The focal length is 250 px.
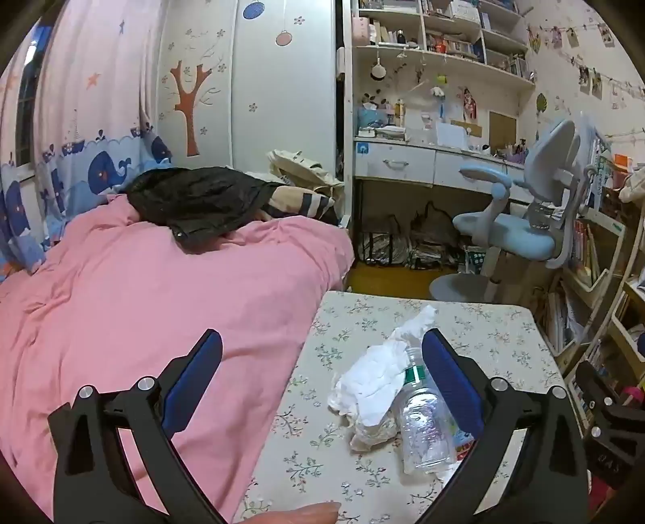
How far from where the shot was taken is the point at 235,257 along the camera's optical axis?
0.578 metres

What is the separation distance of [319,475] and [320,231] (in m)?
0.639

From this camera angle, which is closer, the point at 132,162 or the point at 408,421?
the point at 408,421

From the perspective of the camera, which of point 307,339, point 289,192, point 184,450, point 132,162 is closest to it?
point 184,450

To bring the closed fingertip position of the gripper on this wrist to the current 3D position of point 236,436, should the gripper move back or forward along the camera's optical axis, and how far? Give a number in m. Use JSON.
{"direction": "forward", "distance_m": 0.099}

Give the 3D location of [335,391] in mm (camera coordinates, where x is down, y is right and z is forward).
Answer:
(184, 20, 318)

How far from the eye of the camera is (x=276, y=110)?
43.43 inches

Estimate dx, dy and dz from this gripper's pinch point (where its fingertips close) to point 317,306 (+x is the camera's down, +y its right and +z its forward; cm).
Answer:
(5.9, -0.8, 39.4)

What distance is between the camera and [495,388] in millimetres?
60

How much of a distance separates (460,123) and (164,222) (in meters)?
1.876

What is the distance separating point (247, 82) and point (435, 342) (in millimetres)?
1457

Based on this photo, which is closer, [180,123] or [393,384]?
[393,384]

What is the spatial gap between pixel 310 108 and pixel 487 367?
4.102 feet

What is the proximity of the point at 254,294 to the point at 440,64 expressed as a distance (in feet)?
5.611

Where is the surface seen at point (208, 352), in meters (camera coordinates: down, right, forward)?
(0.039, -0.049, 0.095)

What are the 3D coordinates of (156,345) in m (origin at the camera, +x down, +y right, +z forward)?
(0.121, -0.238, 0.288)

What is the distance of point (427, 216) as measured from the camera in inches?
63.04

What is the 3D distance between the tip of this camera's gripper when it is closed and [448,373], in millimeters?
71

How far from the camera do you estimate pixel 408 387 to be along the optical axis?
24.9 centimetres

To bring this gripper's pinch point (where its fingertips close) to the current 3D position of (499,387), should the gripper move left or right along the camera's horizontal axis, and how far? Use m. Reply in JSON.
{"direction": "right", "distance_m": 0.061}

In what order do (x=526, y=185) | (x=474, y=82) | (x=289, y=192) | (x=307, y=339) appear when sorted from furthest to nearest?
1. (x=474, y=82)
2. (x=289, y=192)
3. (x=526, y=185)
4. (x=307, y=339)

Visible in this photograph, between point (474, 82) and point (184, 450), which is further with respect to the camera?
point (474, 82)

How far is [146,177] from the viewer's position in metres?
0.953

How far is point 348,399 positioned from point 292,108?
4.149ft

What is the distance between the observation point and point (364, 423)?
21.2cm

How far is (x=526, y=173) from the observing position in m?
0.508

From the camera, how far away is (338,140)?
1.152 meters
